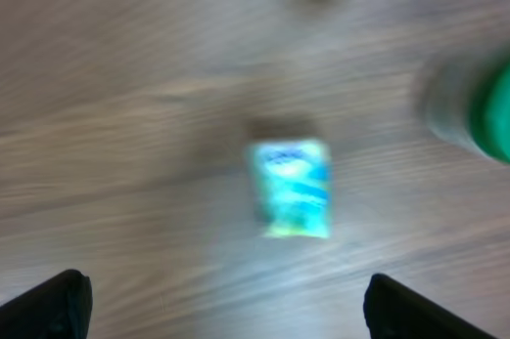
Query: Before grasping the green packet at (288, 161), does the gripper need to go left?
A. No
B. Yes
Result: A
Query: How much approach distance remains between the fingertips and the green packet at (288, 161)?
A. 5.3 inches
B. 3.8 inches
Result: A
